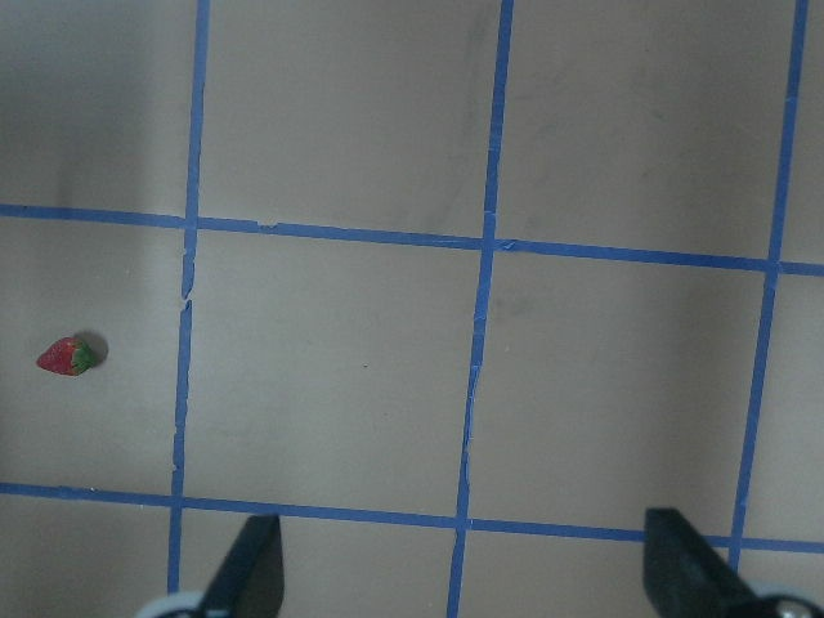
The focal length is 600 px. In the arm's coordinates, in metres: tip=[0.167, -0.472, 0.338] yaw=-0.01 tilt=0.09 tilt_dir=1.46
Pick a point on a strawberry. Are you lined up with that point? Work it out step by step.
Strawberry: pixel (67, 357)
Where the gripper would land: (430, 373)
Error right in the picture ~ -0.285 m
Error up in the picture ~ 0.023 m
Picture right, in the arm's axes = (cos(yaw), sin(yaw)) = (cos(-0.01), sin(-0.01)) = (1.000, -0.010)
Picture up, in the arm's axes = (-sin(yaw), cos(yaw)) = (0.010, 1.000)
Move = error right * picture right + error up * picture up = -0.285 * (1.000, -0.010) + 0.023 * (0.010, 1.000) = (-0.285, 0.026) m
New position = tip + move = (0.167, -0.472) + (-0.285, 0.026) = (-0.118, -0.446) m
Distance to move = sqrt((-0.285)**2 + 0.026**2) = 0.286 m
Lined up (within 0.02 m)? 0.286 >= 0.02, so no
